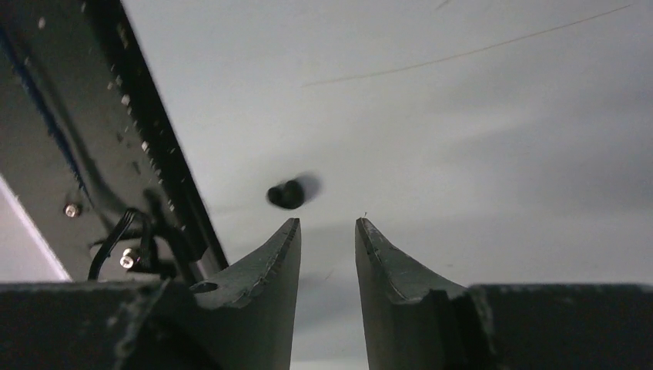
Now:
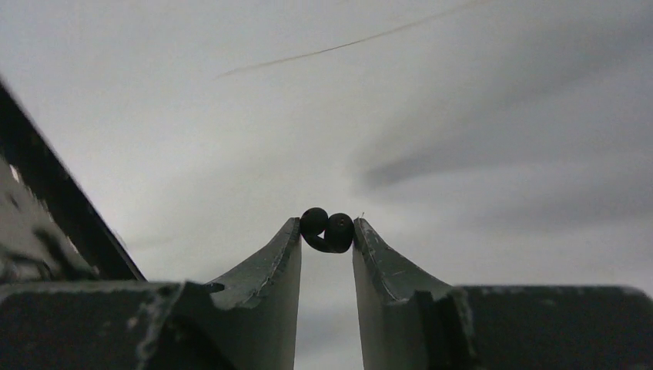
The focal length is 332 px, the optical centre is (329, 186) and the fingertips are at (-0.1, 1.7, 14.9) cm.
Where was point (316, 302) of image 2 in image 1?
[340, 272]
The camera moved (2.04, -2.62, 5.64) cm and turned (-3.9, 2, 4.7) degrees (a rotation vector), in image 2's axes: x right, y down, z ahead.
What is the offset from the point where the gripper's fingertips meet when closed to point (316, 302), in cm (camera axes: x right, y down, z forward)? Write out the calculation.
In image 1: (340, 272)
Lens distortion: small
Corrected for the turn = (340, 272) rotated by (3.9, -2, -4.7) degrees = (334, 248)
Disparity in y = 248 - 302 = -54 px
Pixels from centre = 248 - 186 = 62 px
Depth = (focal length · move down - pixels from centre · move ahead) / disparity = (332 · (-2.62) - 62 · 5.64) / (-54) = (-869.84 - 349.68) / (-54) = -1219.52 / (-54) = 22.6 cm
Right of the camera = (x - centre x) · depth / focal length = (316 - 329) · 22.6 / 332 = -0.9 cm
Down from the camera = (y - centre y) · depth / focal length = (302 - 186) · 22.6 / 332 = 7.9 cm
Offset = (right, down, depth) - fingertips = (-0.9, 7.9, 22.6) - (-0.1, 1.7, 14.9) = (-0.8, 6.2, 7.7) cm
Would closing now pinch that exact spot? no
